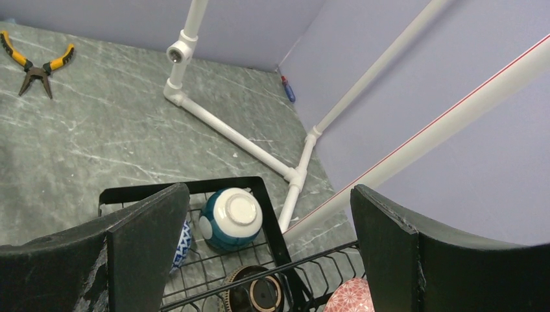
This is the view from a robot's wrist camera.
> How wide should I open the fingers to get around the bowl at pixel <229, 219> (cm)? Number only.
10.4
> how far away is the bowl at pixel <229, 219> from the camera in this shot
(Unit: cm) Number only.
46.9
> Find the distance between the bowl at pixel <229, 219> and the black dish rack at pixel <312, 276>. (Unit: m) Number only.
0.246
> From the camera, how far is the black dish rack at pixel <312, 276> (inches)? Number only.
23.3
